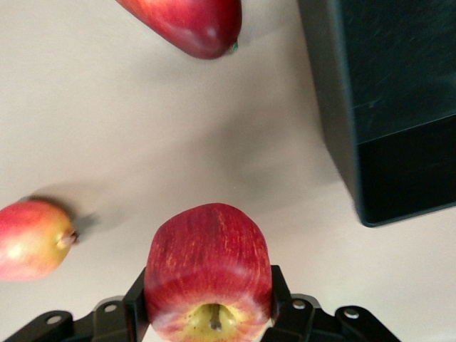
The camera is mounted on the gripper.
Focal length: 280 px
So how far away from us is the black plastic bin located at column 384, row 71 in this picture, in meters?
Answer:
About 0.238 m.
